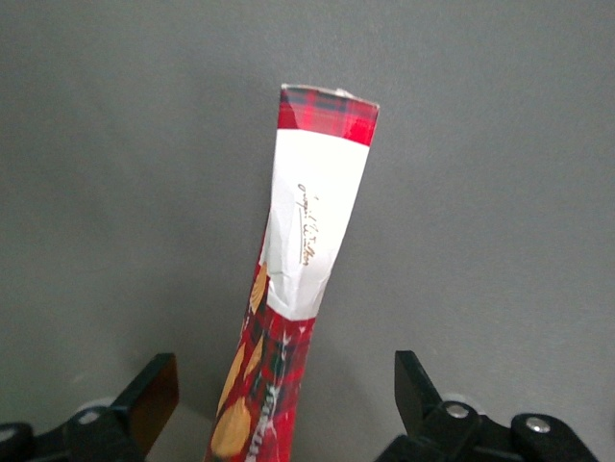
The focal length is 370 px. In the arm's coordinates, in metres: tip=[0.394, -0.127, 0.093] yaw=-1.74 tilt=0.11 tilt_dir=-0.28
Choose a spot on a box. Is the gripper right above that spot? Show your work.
Box: pixel (312, 221)
Spot straight below the gripper: (282, 355)
Offset right in the image ≈ 0.014 m
Offset up in the image ≈ 0.059 m
Image right, in the arm's axes = (cos(yaw), sin(yaw)) = (cos(-1.74), sin(-1.74)) = (-0.168, -0.986)
Image up, in the arm's axes = (-sin(yaw), cos(yaw)) = (0.986, -0.168)
Move = offset right * image right + offset up * image up = 0.014 * (-0.168, -0.986) + 0.059 * (0.986, -0.168) = (0.056, -0.024) m
New position = tip + move = (0.394, -0.127) + (0.056, -0.024) = (0.450, -0.151) m
Distance to move = sqrt(0.056^2 + (-0.024)^2) = 0.061 m
Lined up (within 0.02 m)? 0.061 >= 0.02, so no
